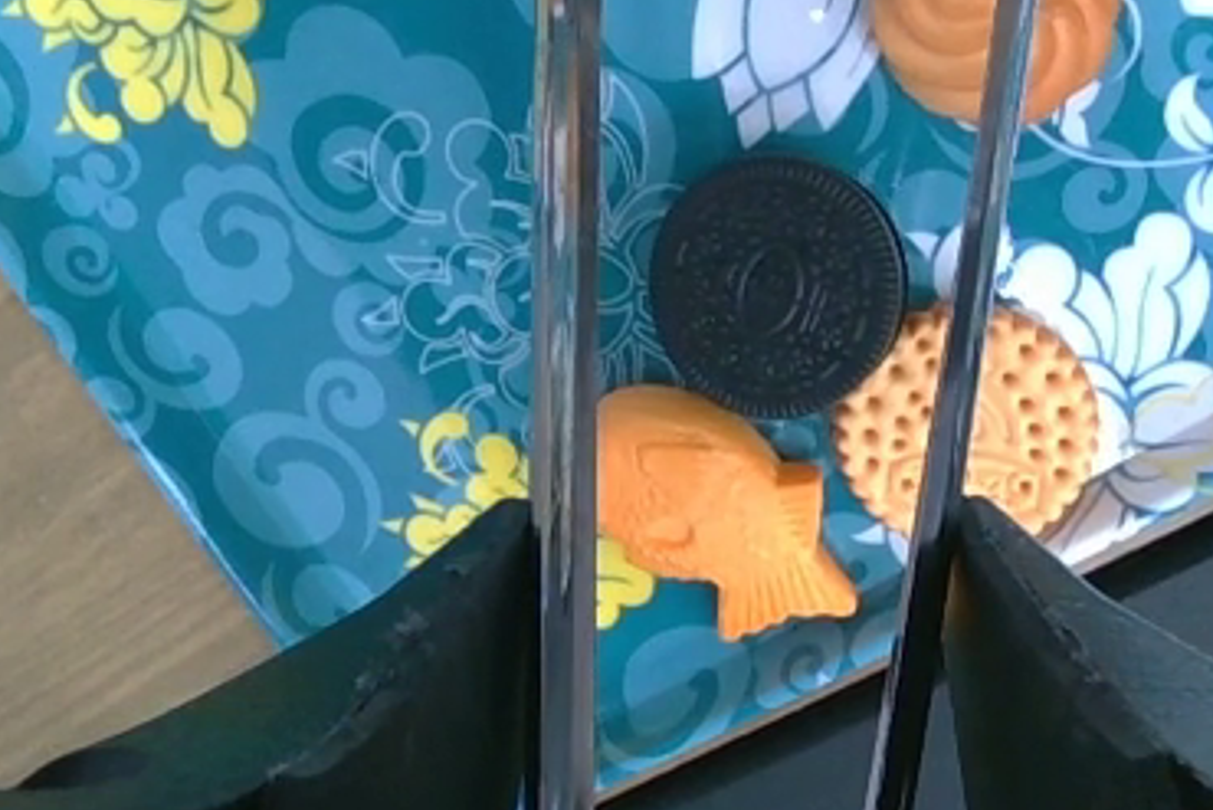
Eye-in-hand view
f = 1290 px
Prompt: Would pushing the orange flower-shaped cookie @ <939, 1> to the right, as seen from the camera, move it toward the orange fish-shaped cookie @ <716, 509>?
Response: no

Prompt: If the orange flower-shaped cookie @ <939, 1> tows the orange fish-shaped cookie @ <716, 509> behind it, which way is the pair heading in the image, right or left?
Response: right

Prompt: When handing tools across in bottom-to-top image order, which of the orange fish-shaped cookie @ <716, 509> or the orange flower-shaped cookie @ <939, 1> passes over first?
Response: the orange fish-shaped cookie

